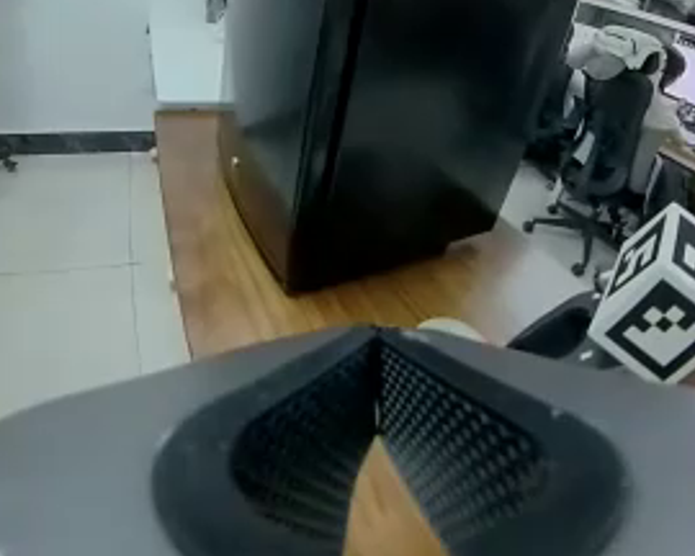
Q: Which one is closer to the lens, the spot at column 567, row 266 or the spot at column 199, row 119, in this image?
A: the spot at column 199, row 119
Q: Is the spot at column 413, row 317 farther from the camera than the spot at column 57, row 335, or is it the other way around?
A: the spot at column 57, row 335
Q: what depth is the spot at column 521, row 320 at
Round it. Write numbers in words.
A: twenty-two inches
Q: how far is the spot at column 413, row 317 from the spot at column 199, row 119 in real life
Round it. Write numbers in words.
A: twenty-six inches
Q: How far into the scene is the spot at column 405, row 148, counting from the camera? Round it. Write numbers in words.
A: sixteen inches
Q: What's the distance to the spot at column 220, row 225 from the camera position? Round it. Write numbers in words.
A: twenty-three inches
